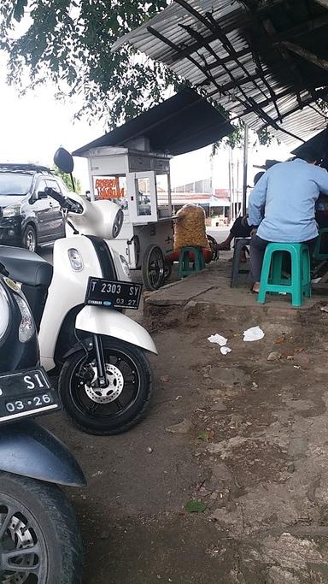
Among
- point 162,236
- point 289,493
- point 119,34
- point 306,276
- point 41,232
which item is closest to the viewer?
point 289,493

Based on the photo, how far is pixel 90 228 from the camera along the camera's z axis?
317 cm

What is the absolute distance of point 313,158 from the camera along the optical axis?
506 cm

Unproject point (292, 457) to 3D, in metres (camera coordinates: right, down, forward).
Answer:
(0.69, 0.89, 2.60)

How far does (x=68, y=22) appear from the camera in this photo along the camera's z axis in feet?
22.8

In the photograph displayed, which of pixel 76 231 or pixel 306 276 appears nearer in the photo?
pixel 76 231

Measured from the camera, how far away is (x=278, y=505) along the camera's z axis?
2246mm

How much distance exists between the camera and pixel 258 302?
4.87 meters

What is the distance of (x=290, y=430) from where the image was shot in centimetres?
288

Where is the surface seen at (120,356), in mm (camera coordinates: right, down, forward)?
(-258, 388, 2906)

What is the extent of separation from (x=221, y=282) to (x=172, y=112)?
9.73ft

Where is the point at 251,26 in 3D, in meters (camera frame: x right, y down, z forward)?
(0.95, -2.87, 5.25)

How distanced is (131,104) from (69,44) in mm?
1744

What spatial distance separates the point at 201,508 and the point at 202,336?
248 cm

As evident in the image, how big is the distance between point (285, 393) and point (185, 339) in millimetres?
1453

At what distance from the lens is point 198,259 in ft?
24.6

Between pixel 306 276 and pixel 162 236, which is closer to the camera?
pixel 306 276

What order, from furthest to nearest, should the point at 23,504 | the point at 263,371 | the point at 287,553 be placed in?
1. the point at 263,371
2. the point at 287,553
3. the point at 23,504

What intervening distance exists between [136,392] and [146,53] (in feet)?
13.0

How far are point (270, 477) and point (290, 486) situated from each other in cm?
12

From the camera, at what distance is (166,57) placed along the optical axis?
560 centimetres

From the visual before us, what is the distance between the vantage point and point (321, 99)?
9.33 m

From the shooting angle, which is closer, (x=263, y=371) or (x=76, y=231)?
(x=76, y=231)
